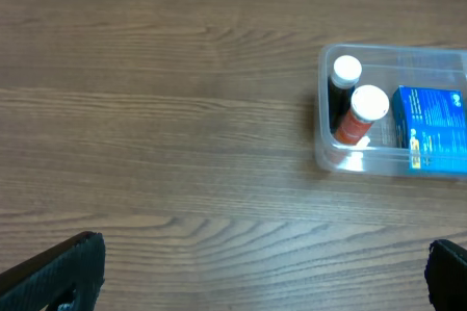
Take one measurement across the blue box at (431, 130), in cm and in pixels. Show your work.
Real span ≈ 8.4 cm
Edges: (397, 135), (466, 126)
Span in the image = √((466 − 397)² + (135 − 126)²) = 70 px
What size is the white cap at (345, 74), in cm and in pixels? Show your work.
Real span ≈ 3.4 cm
Edges: (342, 87), (350, 56)
Span in the image = √((350 − 342)² + (87 − 56)²) = 32 px
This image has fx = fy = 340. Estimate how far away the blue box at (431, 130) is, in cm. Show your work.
Depth = focal length × real span / span in the image = 340 × 8.4 / 70 = 40.8 cm
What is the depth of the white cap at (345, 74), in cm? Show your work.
Depth = focal length × real span / span in the image = 340 × 3.4 / 32 = 36.1 cm
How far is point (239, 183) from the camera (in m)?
0.412
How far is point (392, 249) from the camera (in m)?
0.389
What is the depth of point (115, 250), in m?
0.374
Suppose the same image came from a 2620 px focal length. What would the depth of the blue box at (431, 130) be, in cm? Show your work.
Depth = focal length × real span / span in the image = 2620 × 8.4 / 70 = 314.4 cm
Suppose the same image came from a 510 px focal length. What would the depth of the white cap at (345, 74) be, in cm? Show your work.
Depth = focal length × real span / span in the image = 510 × 3.4 / 32 = 54.2 cm
